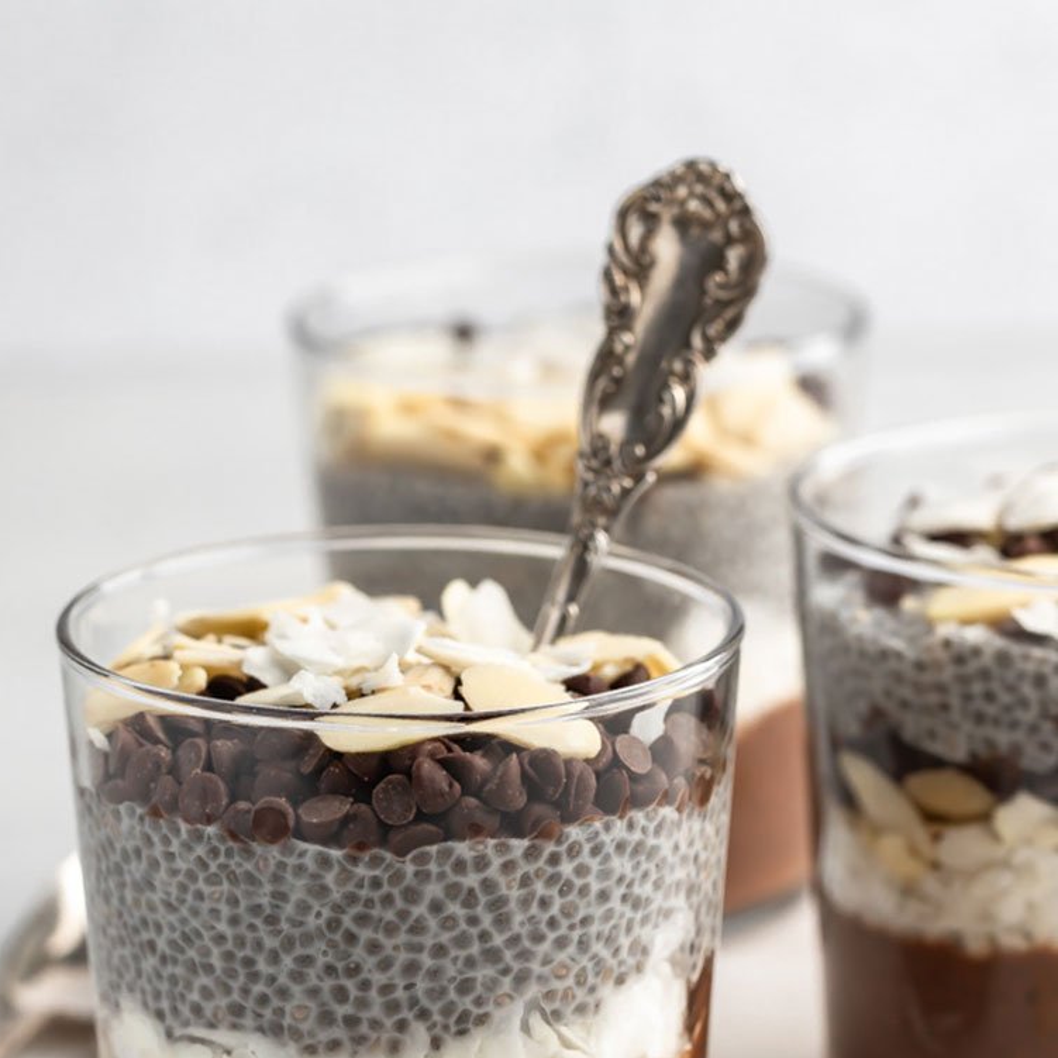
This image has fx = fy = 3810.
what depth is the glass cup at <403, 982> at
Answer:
Maybe 424mm.
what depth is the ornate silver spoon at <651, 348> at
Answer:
Maybe 493mm.
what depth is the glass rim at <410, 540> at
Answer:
Maybe 486mm.
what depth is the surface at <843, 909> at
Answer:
Maybe 510mm.
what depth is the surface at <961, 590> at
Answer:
Maybe 476mm.
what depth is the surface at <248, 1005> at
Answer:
Maybe 429mm.
